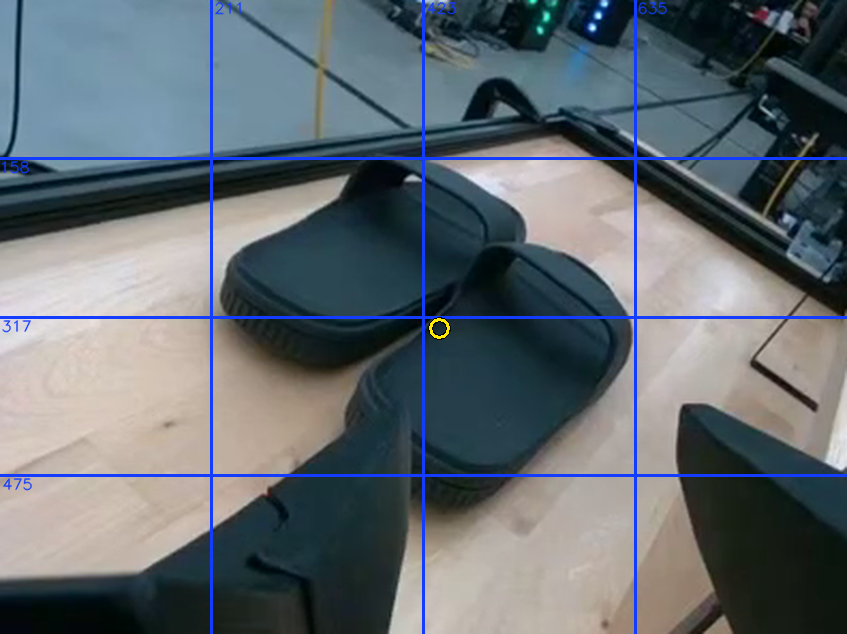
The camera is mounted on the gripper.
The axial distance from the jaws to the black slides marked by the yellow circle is 23.1 centimetres.
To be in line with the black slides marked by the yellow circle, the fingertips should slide 3.3 centimetres to the left.
